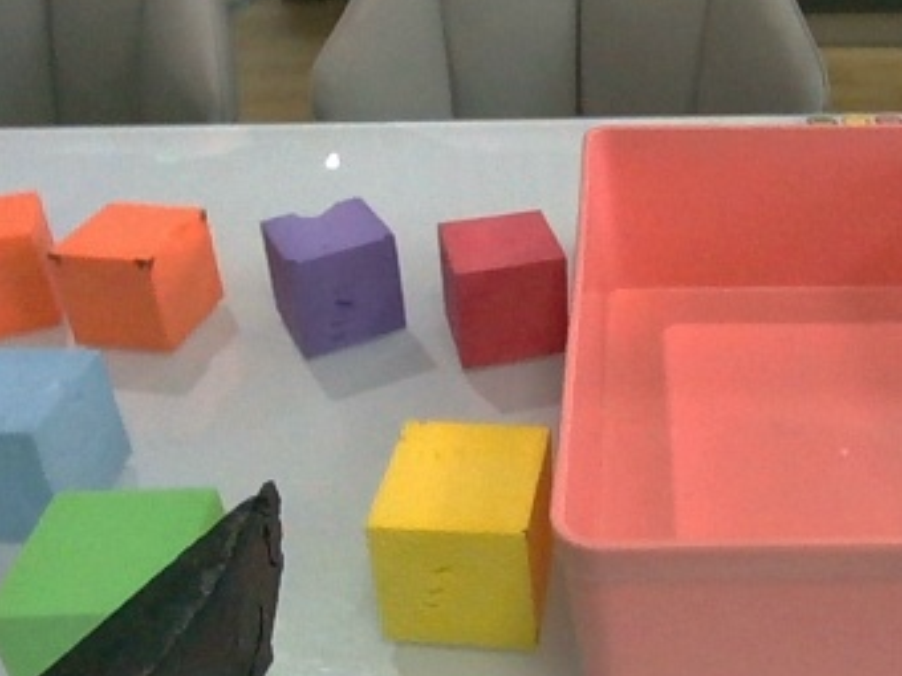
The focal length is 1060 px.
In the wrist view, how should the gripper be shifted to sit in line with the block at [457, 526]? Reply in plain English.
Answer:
The offset is 57 millimeters to the left and 200 millimeters down.
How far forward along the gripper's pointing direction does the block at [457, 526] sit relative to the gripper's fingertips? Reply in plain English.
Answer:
Around 207 millimeters to go.
